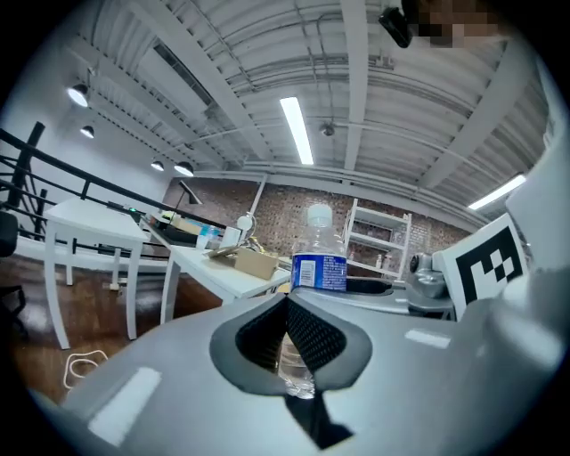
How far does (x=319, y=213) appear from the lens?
0.162 m

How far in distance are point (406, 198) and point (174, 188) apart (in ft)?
25.562

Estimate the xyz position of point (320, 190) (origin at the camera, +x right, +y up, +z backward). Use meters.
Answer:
(0.826, 0.829, -2.869)

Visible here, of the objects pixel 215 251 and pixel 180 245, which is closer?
pixel 215 251

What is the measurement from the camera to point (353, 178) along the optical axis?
2.313 m

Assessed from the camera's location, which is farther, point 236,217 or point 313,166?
point 236,217

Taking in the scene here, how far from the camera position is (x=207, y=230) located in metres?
1.171

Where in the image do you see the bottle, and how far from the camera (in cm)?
(320, 266), 12.6 cm

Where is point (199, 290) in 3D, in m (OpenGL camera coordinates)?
(-1.148, -0.881, -1.574)

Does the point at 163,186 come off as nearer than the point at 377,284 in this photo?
No

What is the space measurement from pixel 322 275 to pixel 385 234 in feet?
9.457

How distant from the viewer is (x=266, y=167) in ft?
9.869

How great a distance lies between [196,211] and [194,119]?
9.005 ft

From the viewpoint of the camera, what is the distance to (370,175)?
2053mm

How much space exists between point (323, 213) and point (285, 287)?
715 mm

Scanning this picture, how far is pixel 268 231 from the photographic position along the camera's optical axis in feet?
9.935

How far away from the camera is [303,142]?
163.7 centimetres

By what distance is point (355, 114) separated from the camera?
1.175 metres
